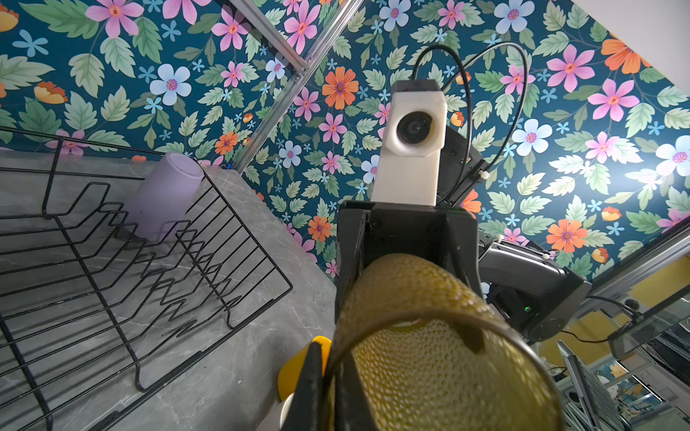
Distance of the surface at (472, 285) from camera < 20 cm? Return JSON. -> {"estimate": true}
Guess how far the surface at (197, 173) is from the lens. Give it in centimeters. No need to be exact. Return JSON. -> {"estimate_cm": 40}
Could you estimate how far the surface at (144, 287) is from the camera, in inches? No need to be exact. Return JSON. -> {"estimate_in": 15}
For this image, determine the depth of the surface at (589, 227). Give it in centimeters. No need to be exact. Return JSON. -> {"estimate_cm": 64}
